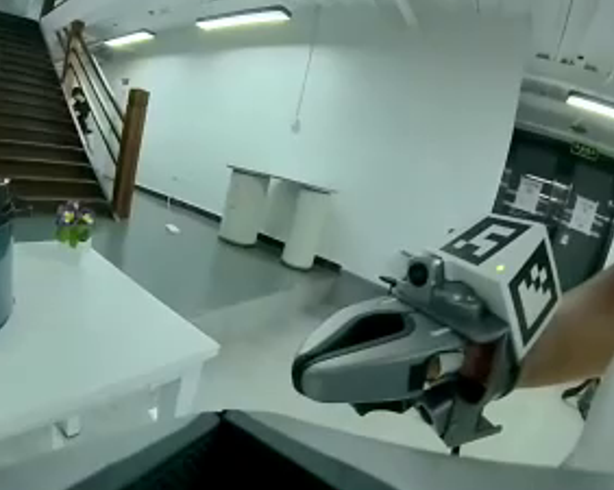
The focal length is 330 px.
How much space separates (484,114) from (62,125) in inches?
170.39

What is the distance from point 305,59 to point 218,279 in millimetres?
2514

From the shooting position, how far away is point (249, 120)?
3598 mm

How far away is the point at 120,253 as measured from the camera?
206.8 centimetres

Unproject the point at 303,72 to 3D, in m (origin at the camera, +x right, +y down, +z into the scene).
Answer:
(0.031, -1.792, 3.299)

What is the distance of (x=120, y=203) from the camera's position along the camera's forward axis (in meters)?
2.855

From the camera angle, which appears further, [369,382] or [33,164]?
[33,164]

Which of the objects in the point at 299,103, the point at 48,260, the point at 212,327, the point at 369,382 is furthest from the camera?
the point at 299,103

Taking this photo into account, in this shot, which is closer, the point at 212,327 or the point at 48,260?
the point at 48,260

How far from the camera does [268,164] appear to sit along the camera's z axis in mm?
3527

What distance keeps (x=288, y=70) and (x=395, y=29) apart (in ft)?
3.784

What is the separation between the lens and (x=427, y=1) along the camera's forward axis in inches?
102.96

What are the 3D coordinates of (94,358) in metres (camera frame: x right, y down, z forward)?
(-0.312, 0.176, 0.409)

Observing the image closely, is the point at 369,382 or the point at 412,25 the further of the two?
the point at 412,25

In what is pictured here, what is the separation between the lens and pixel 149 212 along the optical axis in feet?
11.062

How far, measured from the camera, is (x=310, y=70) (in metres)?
3.264

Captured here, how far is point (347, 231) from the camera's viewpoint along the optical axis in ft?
10.514

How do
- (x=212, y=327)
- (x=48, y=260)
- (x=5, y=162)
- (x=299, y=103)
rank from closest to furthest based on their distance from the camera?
(x=48, y=260)
(x=212, y=327)
(x=5, y=162)
(x=299, y=103)

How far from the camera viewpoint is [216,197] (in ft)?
12.654

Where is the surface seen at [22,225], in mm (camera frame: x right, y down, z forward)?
(-2144, -175, 1906)

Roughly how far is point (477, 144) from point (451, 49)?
0.866 metres

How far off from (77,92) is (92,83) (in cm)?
46.6

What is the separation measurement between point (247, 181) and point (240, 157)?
68.0 cm
